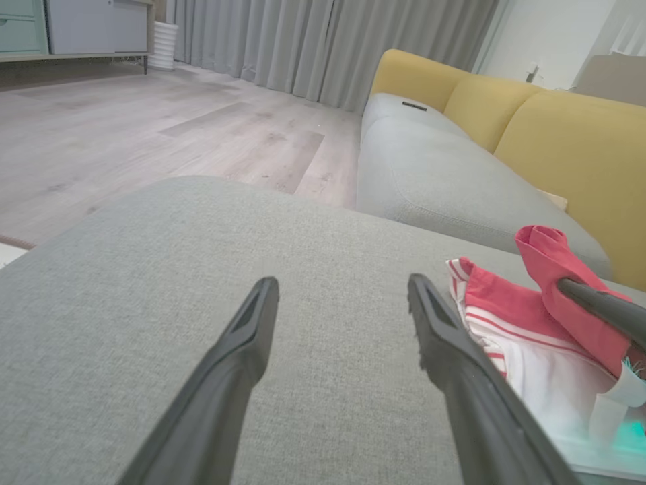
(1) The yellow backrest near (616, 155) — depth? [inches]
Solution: 34
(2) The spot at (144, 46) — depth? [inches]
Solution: 99
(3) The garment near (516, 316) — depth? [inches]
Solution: 11
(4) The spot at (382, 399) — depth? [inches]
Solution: 8
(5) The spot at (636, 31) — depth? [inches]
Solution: 56
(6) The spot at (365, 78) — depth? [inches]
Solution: 138
